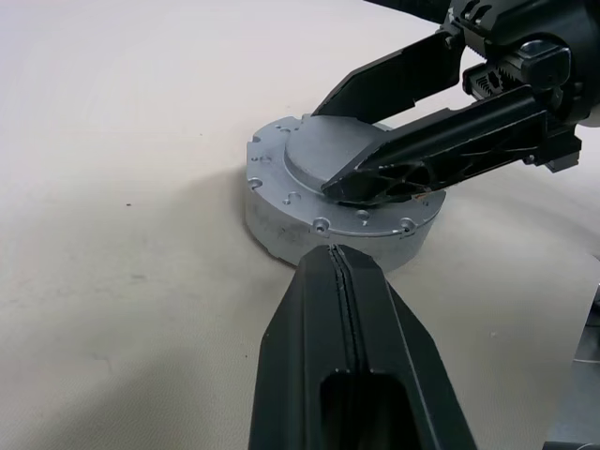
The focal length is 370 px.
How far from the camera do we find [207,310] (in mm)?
140

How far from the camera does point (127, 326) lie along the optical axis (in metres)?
0.13

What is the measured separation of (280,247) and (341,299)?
0.281 feet

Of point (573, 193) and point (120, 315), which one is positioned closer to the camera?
point (120, 315)

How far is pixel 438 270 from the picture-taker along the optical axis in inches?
6.79

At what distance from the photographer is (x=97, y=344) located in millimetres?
124

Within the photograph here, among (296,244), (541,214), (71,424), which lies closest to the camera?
(71,424)

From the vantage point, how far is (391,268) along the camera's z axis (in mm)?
157

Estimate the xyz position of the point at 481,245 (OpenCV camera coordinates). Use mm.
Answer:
(95, 9, 191)

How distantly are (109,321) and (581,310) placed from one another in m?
0.20

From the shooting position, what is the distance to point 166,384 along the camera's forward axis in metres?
0.12

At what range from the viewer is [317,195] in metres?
0.15

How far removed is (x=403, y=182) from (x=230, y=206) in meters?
0.09

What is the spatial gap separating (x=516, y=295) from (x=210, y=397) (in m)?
0.14

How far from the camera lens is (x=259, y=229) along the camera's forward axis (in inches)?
6.14

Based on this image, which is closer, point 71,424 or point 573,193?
point 71,424

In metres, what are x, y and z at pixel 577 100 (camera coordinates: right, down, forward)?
(0.091, -0.041, 0.118)

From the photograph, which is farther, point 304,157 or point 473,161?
point 304,157

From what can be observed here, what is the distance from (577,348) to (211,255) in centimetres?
16.3

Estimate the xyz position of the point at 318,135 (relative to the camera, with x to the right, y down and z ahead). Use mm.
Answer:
(9, -42, 167)

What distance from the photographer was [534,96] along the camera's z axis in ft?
0.38

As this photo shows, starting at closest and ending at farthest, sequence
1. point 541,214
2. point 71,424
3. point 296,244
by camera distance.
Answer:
point 71,424 < point 296,244 < point 541,214
